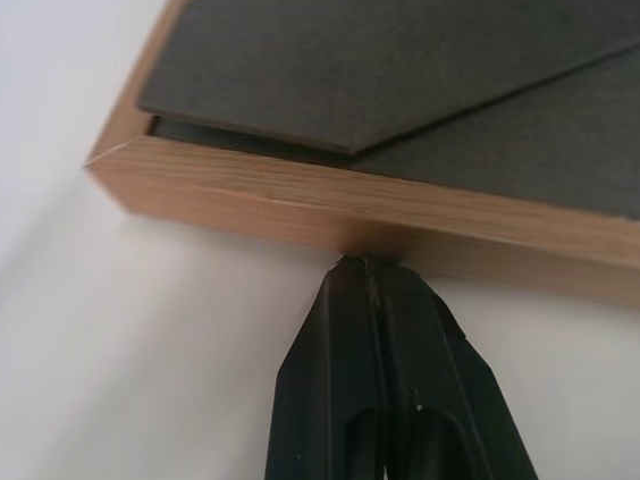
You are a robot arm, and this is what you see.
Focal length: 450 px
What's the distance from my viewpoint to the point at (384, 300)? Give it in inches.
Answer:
3
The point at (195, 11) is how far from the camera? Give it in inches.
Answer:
4
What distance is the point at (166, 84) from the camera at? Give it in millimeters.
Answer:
91
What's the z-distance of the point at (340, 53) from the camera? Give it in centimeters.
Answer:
9
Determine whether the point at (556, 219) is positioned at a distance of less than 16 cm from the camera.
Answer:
Yes
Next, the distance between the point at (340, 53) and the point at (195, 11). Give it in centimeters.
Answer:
4
